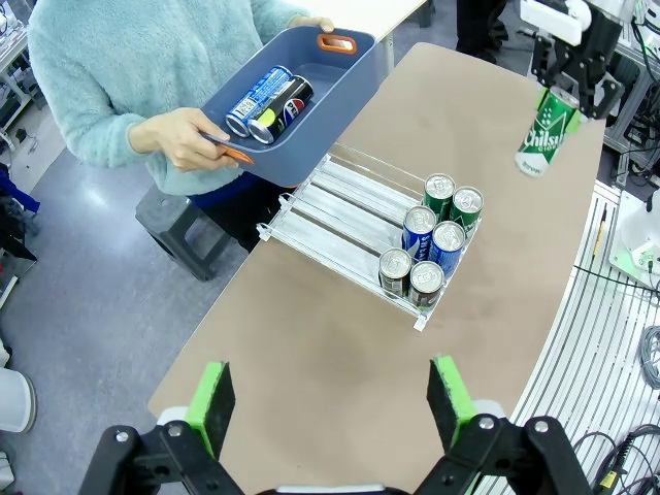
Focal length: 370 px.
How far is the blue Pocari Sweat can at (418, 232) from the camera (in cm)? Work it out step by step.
Physical span ≈ 4.6 cm
Opposite edges: (403, 229), (431, 235)
Apparent span = √((431 − 403)² + (235 − 229)²) = 29 px
Depth = focal length × physical span ÷ apparent span = 370 × 4.6 ÷ 29 = 58.7 cm
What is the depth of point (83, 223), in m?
2.106
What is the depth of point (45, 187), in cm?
237.8
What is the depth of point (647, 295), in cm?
69.3
